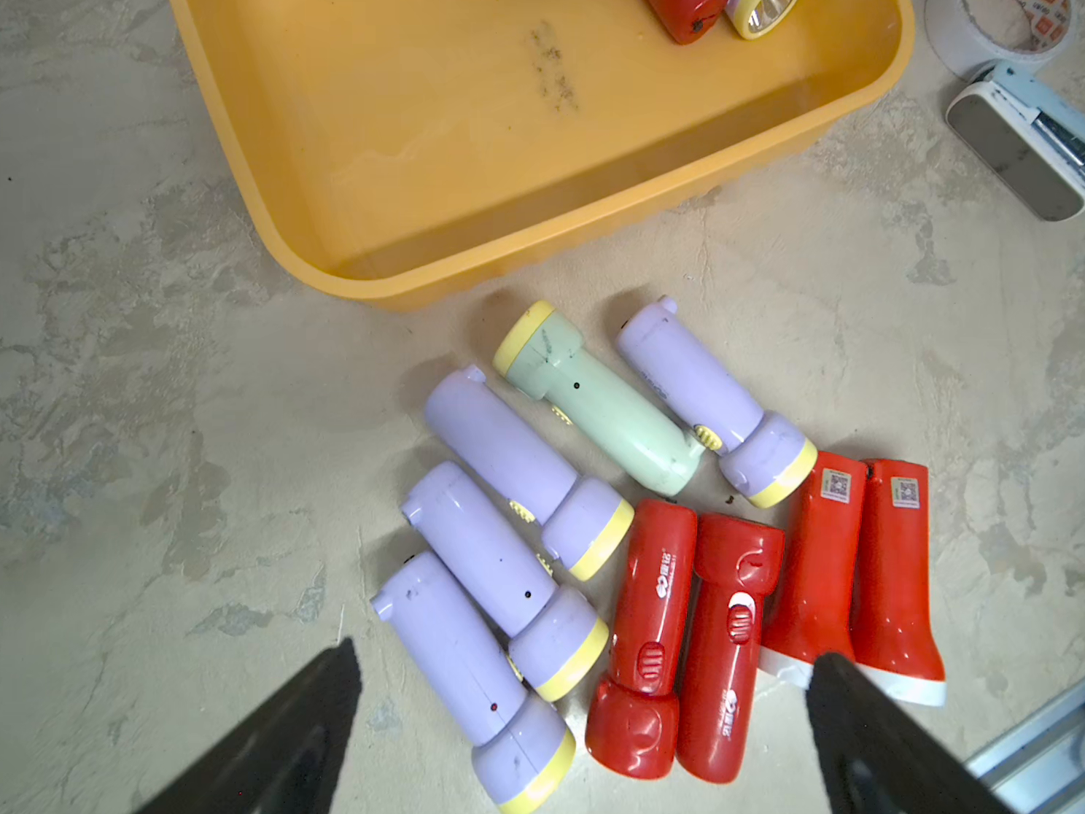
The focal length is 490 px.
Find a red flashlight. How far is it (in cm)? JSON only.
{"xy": [738, 548], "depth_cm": 24.6}
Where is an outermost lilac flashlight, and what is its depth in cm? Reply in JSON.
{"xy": [515, 727], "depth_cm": 22.8}
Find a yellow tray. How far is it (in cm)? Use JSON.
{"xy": [451, 125], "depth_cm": 30.1}
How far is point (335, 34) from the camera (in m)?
0.302
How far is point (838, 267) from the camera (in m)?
0.315
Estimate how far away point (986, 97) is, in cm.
30.8
